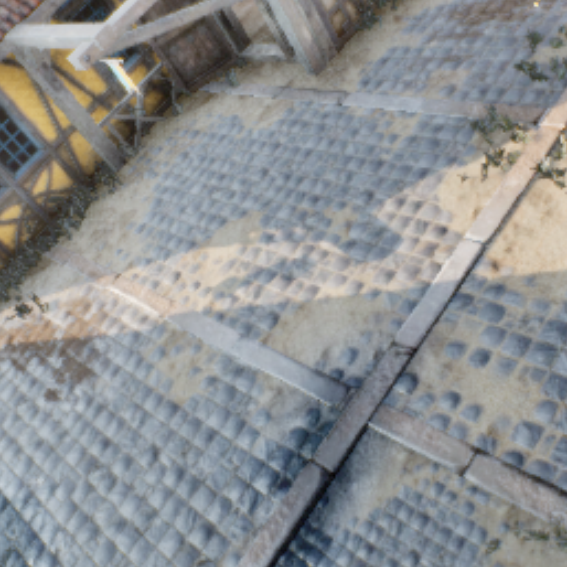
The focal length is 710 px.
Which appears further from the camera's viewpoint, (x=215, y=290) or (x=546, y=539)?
(x=215, y=290)

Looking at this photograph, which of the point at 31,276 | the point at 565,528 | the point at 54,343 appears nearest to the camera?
the point at 565,528

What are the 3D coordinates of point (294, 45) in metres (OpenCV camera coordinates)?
(0.17, -3.76, 10.94)

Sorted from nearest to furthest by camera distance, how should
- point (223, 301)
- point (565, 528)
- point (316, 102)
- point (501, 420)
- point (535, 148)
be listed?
point (565, 528), point (501, 420), point (535, 148), point (223, 301), point (316, 102)

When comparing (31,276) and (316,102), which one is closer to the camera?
(316,102)

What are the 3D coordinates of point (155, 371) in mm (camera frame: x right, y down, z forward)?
(-1565, 1059, 8613)

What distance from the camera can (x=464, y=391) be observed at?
6.52 metres

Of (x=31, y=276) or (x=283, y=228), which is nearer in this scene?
(x=283, y=228)

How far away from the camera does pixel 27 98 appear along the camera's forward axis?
11.2 metres

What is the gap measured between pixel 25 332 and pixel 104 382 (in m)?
2.31

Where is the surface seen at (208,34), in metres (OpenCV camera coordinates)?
(-1.34, -4.45, 12.33)

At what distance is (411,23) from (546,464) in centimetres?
753

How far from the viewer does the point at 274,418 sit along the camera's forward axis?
24.1 ft

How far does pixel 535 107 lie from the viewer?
332 inches

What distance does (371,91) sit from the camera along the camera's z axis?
10225 mm

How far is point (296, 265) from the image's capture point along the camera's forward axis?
8.63m

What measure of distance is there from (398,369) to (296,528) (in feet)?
5.76

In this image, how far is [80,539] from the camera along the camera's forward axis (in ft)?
24.7

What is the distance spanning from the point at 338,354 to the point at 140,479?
2533 millimetres

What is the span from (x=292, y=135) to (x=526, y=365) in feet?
17.8

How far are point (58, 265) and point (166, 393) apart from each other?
4.04 m

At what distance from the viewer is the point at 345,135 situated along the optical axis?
985 centimetres

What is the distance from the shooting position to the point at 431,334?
708cm
